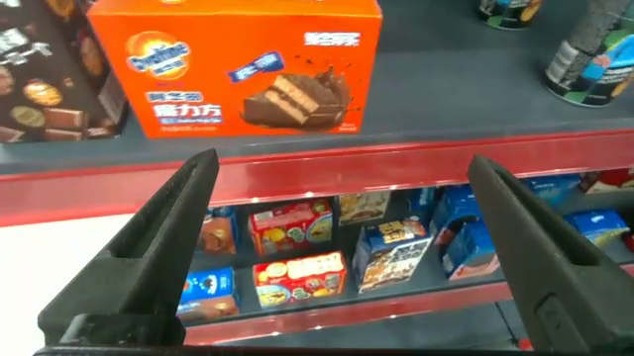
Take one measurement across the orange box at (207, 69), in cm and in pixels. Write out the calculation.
Real size: about 15.8 cm
Endpoints: (114, 69), (371, 69)
Size in the image = 371 - 114 = 257 px
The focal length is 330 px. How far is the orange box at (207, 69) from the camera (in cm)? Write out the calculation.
Distance from the camera = focal length * real size / size in the image = 330 * 15.8 / 257 = 20.3 cm
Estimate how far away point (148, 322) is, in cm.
6.9
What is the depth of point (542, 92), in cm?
29.5
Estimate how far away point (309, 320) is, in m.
0.533
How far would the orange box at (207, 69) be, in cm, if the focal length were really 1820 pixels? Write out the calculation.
Distance from the camera = focal length * real size / size in the image = 1820 * 15.8 / 257 = 111.9 cm
